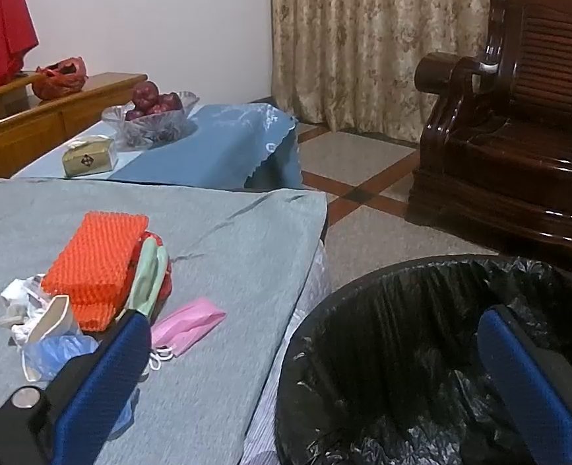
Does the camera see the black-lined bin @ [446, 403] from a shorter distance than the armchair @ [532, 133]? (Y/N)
Y
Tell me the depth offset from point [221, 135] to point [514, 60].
46 cm
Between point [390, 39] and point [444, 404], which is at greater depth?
point [390, 39]
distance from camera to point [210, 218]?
62 cm
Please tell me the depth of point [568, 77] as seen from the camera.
131 cm
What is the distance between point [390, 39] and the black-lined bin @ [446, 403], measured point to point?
214 cm
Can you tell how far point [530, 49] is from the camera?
140 cm
